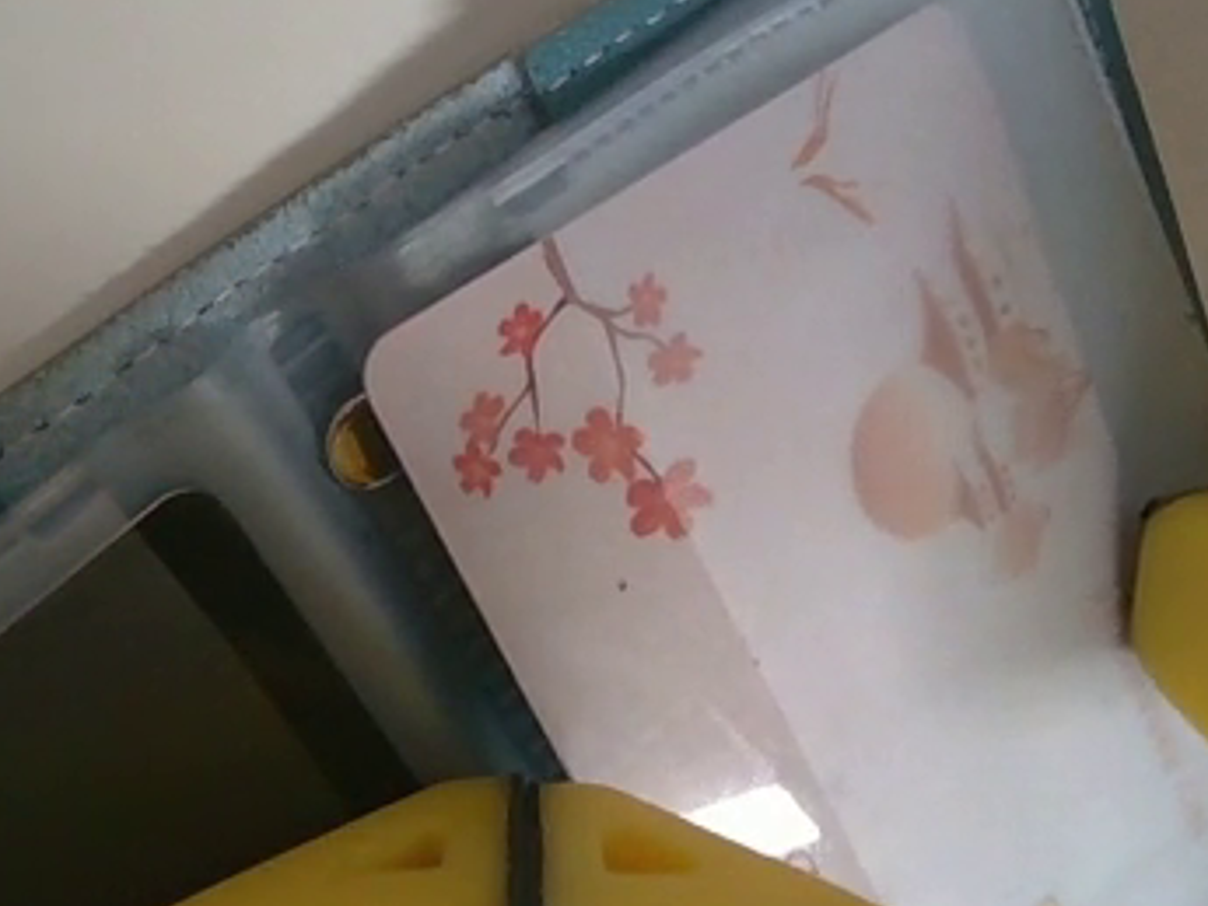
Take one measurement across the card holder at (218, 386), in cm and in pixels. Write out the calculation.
Physical size ≈ 3.6 cm
Edges: (127, 312), (437, 773)
Apparent size = √((437 − 127)² + (773 − 312)²) = 556 px
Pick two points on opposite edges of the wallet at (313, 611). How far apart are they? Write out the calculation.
Physical size ≈ 3.6 cm
Edges: (116, 318), (427, 779)
Apparent size = √((427 − 116)² + (779 − 318)²) = 556 px
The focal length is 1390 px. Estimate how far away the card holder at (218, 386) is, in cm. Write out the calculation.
Depth = focal length × physical size ÷ apparent size = 1390 × 3.6 ÷ 556 = 9.0 cm
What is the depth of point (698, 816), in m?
0.096
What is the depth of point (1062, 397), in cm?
11.0
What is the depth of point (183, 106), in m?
0.086
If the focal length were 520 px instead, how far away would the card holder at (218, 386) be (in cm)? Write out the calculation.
Depth = focal length × physical size ÷ apparent size = 520 × 3.6 ÷ 556 = 3.4 cm
